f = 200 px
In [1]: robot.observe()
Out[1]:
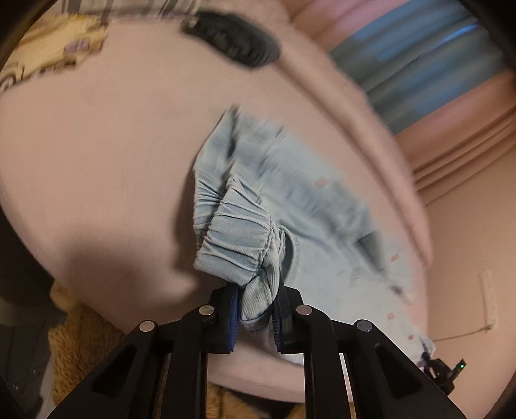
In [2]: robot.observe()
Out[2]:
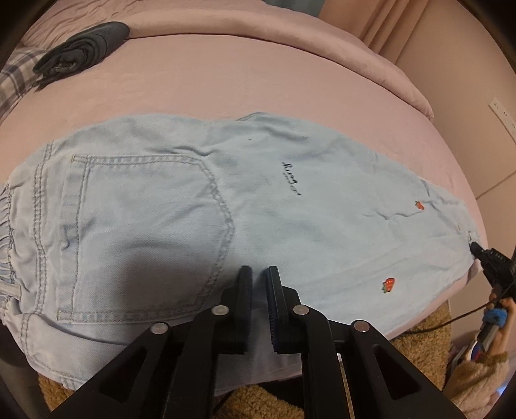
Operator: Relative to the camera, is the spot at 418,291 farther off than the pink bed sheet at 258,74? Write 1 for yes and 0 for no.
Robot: 0
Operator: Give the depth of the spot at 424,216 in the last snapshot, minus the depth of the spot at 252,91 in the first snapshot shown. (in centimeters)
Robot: -11.9 cm
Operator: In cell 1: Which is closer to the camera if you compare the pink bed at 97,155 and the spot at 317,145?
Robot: the pink bed at 97,155
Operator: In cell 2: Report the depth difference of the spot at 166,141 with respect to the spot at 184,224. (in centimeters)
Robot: 2.3 cm
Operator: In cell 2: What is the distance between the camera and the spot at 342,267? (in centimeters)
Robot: 12.9 cm
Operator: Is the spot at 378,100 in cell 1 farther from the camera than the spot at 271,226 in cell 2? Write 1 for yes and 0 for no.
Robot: 1
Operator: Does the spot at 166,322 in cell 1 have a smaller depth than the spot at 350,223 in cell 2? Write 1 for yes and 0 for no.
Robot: 1
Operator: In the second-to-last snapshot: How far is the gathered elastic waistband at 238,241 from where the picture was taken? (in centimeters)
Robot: 11.1 cm
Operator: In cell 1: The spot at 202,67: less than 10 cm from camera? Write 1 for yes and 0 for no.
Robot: 0
